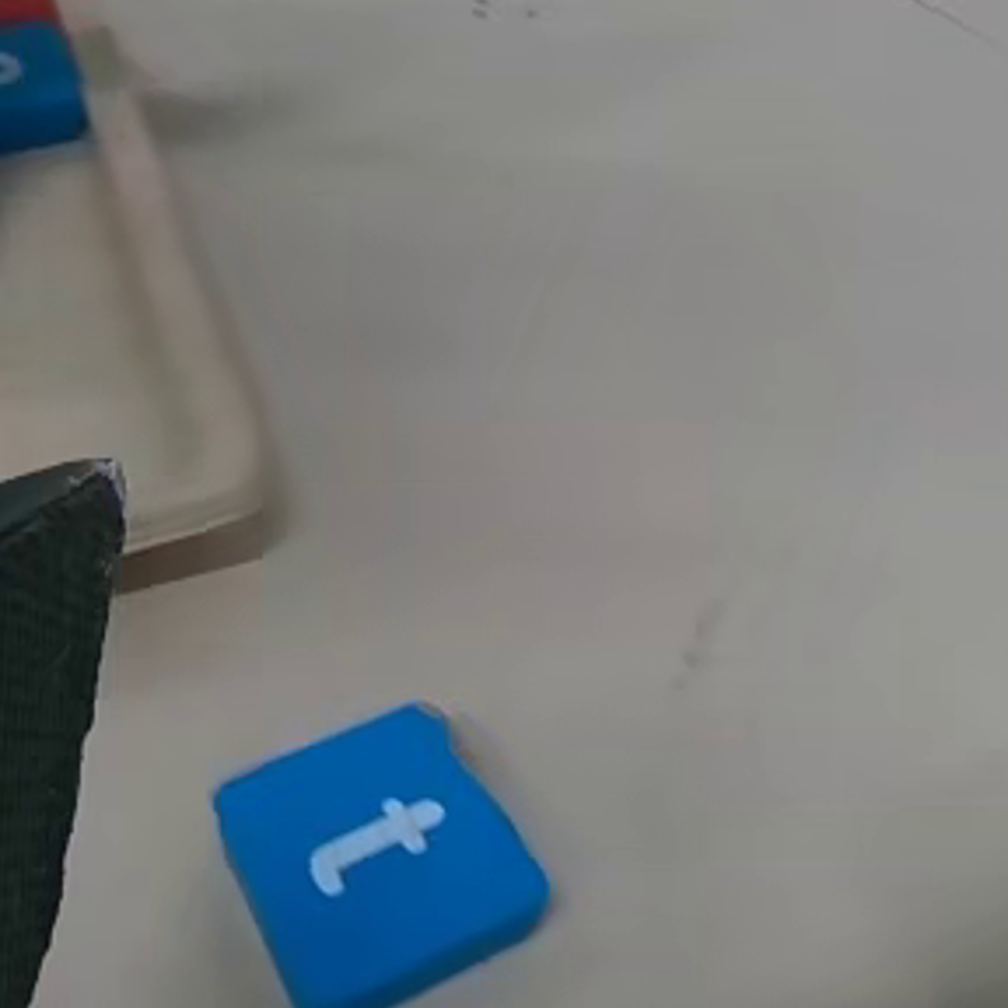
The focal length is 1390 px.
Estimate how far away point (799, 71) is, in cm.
30.8
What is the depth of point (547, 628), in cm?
18.6
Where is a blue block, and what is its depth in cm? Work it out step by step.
Position in the image: (390, 873)
Opposite edges: (319, 740), (440, 981)
Apparent span = √((440 − 319)² + (981 − 740)²) = 270 px
True span ≈ 3.0 cm
Depth = focal length × true span ÷ apparent span = 1390 × 3.0 ÷ 270 = 15.4 cm
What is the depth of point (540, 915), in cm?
15.3
